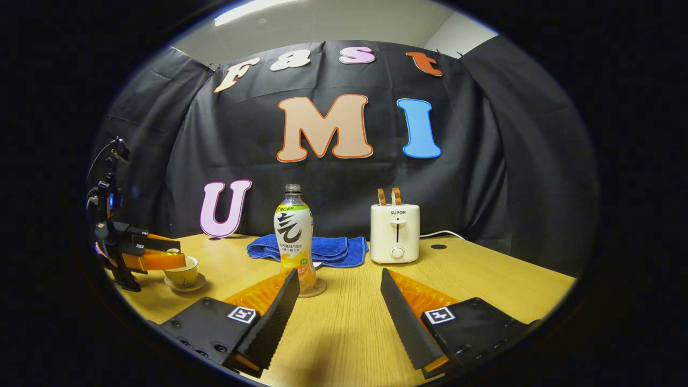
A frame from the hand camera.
Input: Does the bottle at x=293, y=241 fall at a range of less than 20 centimetres from the camera? Reply YES or NO.
Output: NO
Input: Is it the toaster at x=395, y=232 or pixel x=329, y=173 that's closer to the camera?
Output: Comparing the toaster at x=395, y=232 with pixel x=329, y=173, the nearer to the camera is the toaster at x=395, y=232.
Input: How much distance lies between the bottle at x=293, y=241 and pixel x=400, y=168, point to point?
Output: The segment joining the bottle at x=293, y=241 and pixel x=400, y=168 has a length of 53.8 centimetres.
Input: Which is nearest the camera out of the coaster at x=314, y=291 and the blue towel at x=328, y=250?
Output: The coaster at x=314, y=291 and the blue towel at x=328, y=250 differ in depth, and the closer of them is the coaster.
Input: Quick one: depth of pixel x=479, y=217?
Output: From where the picture was taken, pixel x=479, y=217 is about 58.8 centimetres away.
Input: distance from camera to pixel x=445, y=162?
Output: In this image, the depth of pixel x=445, y=162 is roughly 60.5 centimetres.
Input: Is pixel x=384, y=184 less than 40 centimetres away from where the picture was taken? Reply YES or NO.
Output: NO
